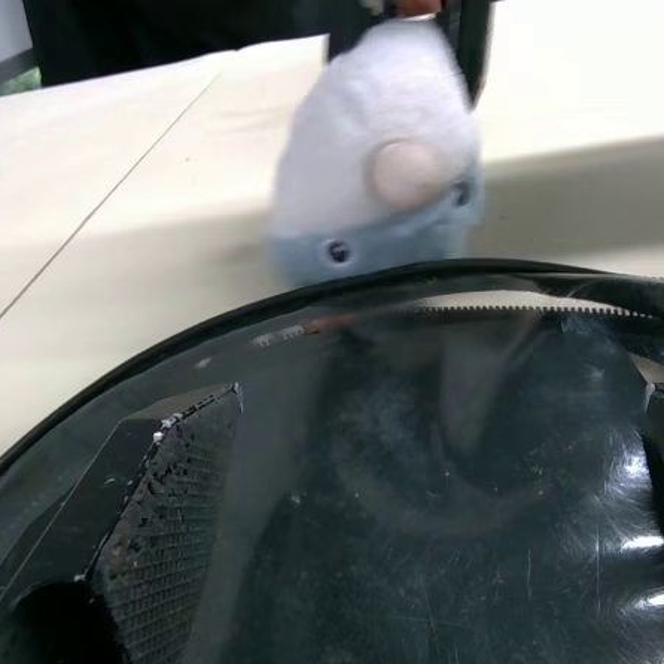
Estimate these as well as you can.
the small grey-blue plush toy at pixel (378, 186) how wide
5.1 cm
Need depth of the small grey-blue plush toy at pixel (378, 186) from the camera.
13.7 cm
